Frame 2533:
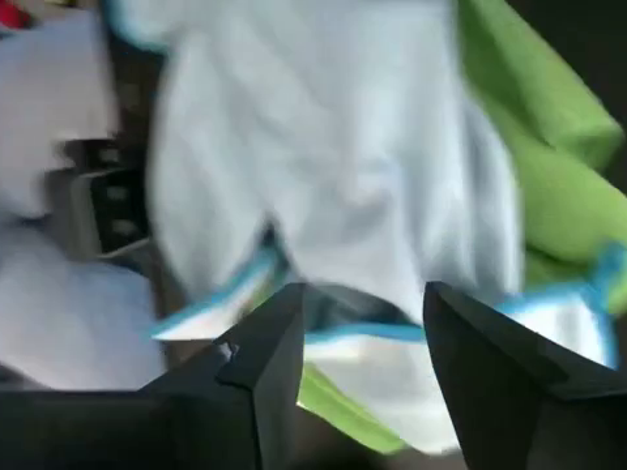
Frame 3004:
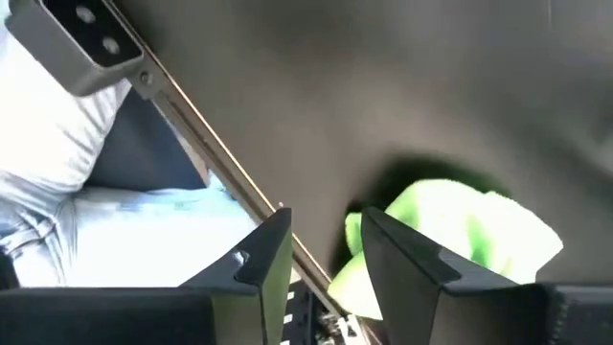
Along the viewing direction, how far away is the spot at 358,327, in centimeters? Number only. 30.4
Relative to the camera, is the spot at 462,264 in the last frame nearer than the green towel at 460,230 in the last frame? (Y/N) Y
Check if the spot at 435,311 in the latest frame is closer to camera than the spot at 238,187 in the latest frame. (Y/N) Y
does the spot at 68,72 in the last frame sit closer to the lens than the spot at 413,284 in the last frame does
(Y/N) N
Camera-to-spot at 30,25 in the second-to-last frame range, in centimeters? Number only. 48.9
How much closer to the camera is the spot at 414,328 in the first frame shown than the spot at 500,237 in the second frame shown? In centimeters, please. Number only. 4.2
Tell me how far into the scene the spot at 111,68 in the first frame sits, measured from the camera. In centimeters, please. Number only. 24.4
